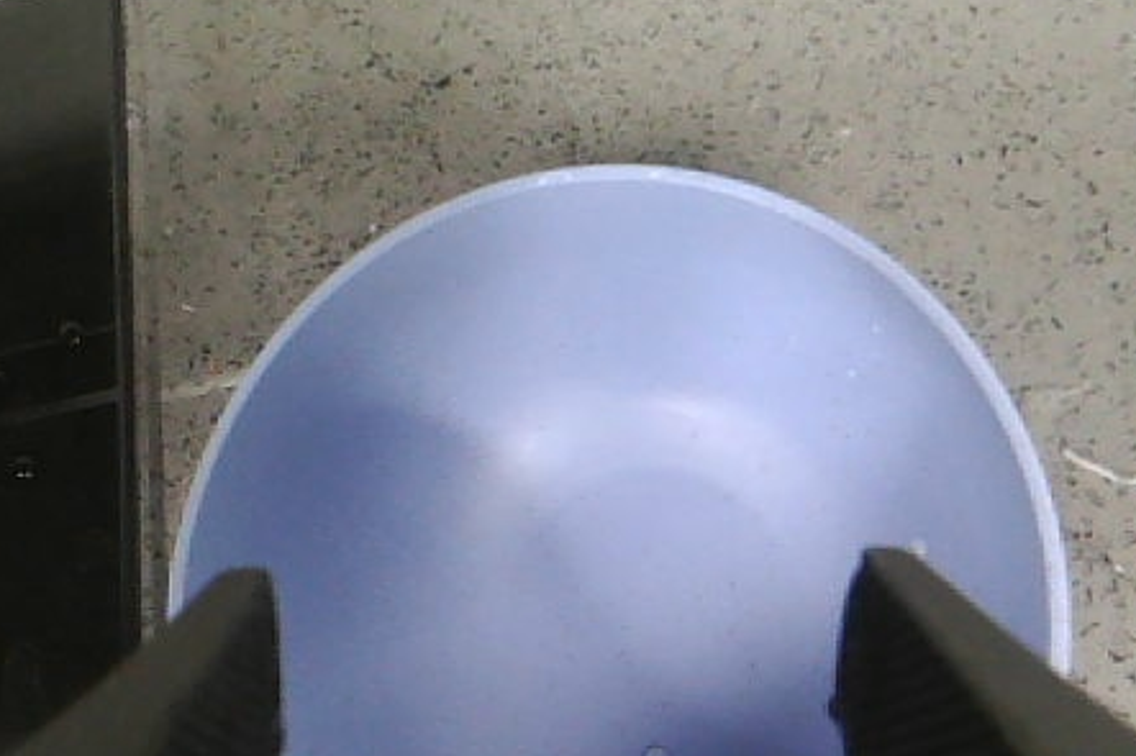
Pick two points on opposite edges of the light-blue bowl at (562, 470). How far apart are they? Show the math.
Physical size ≈ 15.1 cm
Edge pixels: (178, 558), (1062, 558)
Size in pixels = 1062 - 178 = 884 px
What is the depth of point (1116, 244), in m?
0.28
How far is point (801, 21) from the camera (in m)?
0.31
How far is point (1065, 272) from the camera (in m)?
0.28
